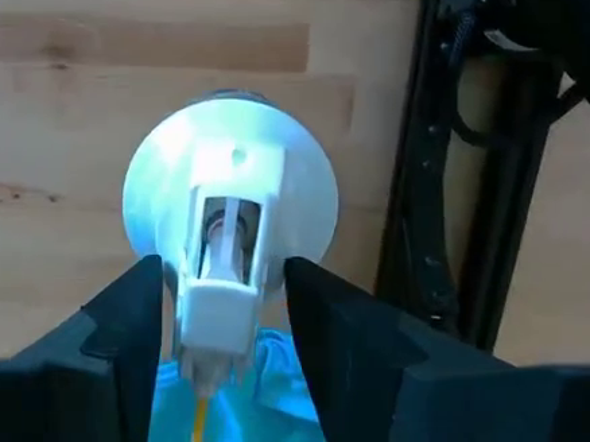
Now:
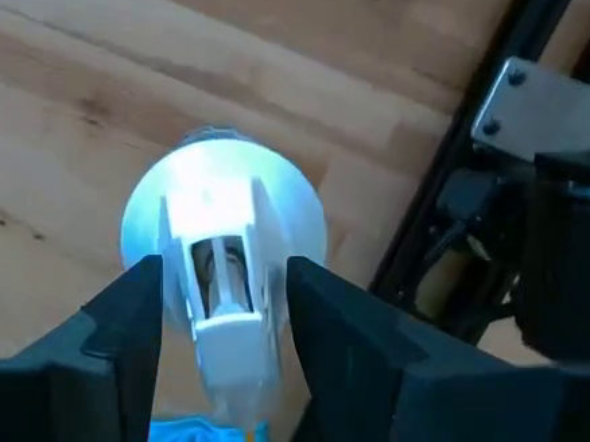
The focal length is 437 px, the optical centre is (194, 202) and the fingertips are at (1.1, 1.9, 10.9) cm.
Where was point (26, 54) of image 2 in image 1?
out of view
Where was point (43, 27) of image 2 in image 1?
out of view
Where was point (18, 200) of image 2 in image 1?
[19, 172]
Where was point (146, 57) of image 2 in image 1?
out of view
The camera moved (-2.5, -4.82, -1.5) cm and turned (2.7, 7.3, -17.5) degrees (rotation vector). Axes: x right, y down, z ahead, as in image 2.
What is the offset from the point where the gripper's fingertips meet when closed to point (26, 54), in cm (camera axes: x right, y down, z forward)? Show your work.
Match in image 1: out of view, so can't triangulate
Estimated depth ≈ 27.9 cm
Right of the camera = (x - centre x) × depth / focal length = (26 - 194) × 27.9 / 437 = -10.7 cm
Down from the camera = (y - centre y) × depth / focal length = (54 - 202) × 27.9 / 437 = -9.4 cm
From the fingertips = (right, down, depth) - fingertips = (-10.7, -9.4, 27.9) - (1.1, 1.9, 10.9) = (-11.8, -11.3, 17.0) cm
Between the fingers? no
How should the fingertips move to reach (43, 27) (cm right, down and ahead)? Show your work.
Match in image 1: out of view, so can't triangulate
Estimated depth ≈ 27.4 cm
Right of the camera = (x - centre x) × depth / focal length = (43 - 194) × 27.4 / 437 = -9.5 cm
Down from the camera = (y - centre y) × depth / focal length = (27 - 202) × 27.4 / 437 = -11.0 cm
From the fingertips = (right, down, depth) - fingertips = (-9.5, -11.0, 27.4) - (1.1, 1.9, 10.9) = (-10.6, -12.9, 16.5) cm
Between the fingers? no
